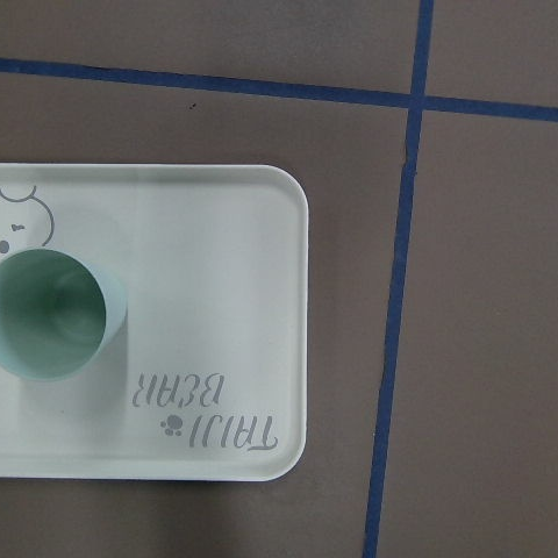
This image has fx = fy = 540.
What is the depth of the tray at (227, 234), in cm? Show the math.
Actual span ≈ 22.3 cm
Edges: (90, 478), (93, 164)
Span in the image = sqrt((93 - 90)^2 + (478 - 164)^2) = 314 px
Distance from the camera = focal length * actual span / span in the image = 540 * 22.3 / 314 = 38.4 cm
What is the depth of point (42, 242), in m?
0.387
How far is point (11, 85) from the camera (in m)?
0.387
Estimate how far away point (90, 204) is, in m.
0.385
